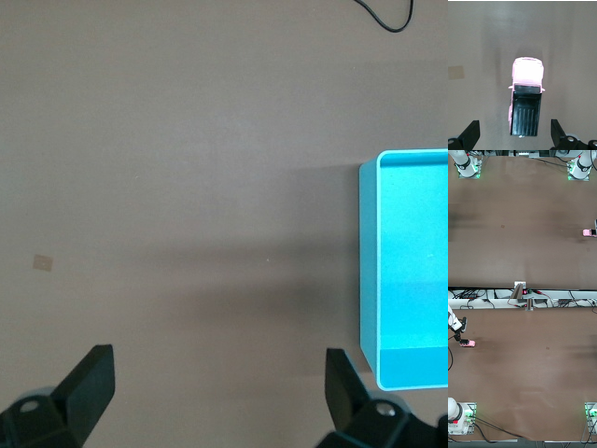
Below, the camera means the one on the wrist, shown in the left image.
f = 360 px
The side of the gripper that the bin at (368, 270) is on is the right.
Measured from the camera, the bin at (368, 270) is 51.1cm away.
